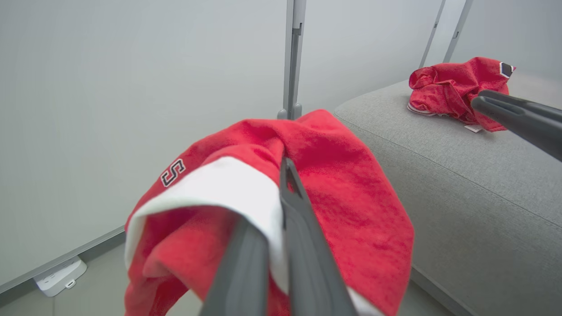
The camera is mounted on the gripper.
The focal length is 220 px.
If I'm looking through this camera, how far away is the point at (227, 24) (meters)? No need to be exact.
0.50

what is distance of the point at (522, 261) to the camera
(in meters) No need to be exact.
0.29

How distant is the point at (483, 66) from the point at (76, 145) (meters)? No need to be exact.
0.79

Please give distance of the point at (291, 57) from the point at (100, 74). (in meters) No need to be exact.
0.49

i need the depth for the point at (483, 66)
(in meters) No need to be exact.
0.39

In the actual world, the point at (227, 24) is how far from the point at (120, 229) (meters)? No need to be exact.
0.58

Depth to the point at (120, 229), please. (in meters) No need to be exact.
0.56

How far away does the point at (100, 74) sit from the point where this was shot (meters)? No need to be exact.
0.39

